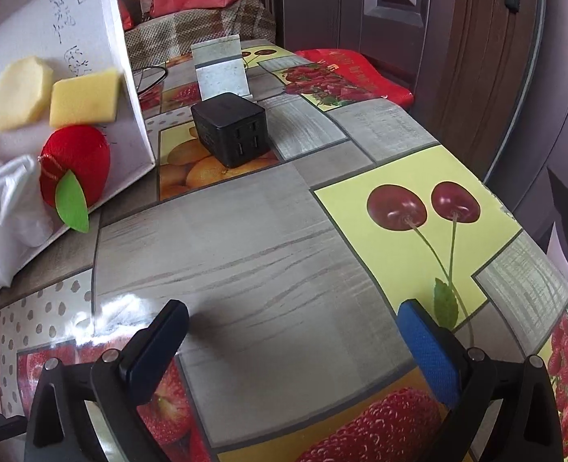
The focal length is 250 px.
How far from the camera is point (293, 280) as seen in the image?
0.124 m

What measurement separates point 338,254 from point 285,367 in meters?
0.064

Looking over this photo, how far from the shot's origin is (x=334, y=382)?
9.2cm

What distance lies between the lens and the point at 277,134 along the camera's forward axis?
0.206m

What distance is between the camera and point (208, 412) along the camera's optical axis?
86 mm

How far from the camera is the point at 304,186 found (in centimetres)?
16.5

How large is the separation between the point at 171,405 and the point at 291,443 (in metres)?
0.057

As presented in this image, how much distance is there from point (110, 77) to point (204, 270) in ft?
0.511

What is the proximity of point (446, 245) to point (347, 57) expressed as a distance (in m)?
0.625

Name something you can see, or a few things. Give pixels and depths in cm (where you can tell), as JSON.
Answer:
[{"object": "small upright card stand", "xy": [221, 68], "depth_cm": 23.3}, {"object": "pale round sponge", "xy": [20, 94]}, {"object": "white cardboard box", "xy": [93, 35]}, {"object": "red cushion", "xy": [349, 72], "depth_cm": 51.2}, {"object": "black charger block", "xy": [231, 133], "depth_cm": 16.3}, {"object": "red plush apple", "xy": [75, 165]}]

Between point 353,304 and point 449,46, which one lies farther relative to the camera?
point 449,46

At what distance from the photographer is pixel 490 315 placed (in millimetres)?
95

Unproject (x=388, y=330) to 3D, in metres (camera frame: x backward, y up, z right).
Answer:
(-0.103, -0.046, 0.048)

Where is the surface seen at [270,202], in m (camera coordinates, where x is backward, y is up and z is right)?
(-0.159, 0.018, -0.008)

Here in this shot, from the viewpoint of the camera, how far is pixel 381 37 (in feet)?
1.443

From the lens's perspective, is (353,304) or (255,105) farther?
(255,105)

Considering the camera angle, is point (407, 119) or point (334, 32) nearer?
point (407, 119)

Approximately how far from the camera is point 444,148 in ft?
0.573
